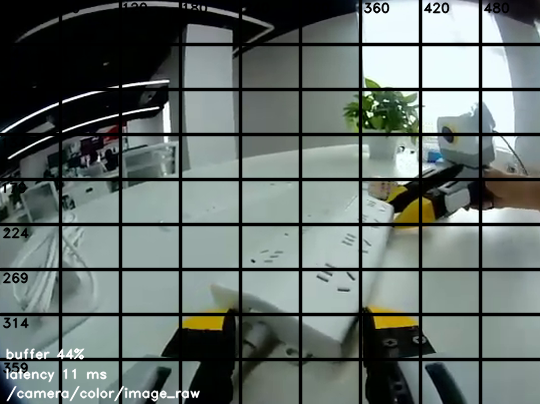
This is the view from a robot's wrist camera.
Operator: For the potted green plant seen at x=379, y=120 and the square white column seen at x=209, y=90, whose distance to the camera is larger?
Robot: the square white column
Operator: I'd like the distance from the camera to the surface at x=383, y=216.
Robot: 19.8 centimeters
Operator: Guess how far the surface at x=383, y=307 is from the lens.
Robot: 11.7 centimeters
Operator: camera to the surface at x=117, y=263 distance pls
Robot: 19.8 centimeters
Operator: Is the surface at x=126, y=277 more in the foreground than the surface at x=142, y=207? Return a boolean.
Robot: true
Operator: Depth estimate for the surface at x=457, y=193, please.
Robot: 16.5 centimeters
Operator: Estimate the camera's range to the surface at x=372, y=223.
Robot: 17.9 centimeters
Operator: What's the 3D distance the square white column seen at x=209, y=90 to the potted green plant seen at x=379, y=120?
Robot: 230.1 centimeters
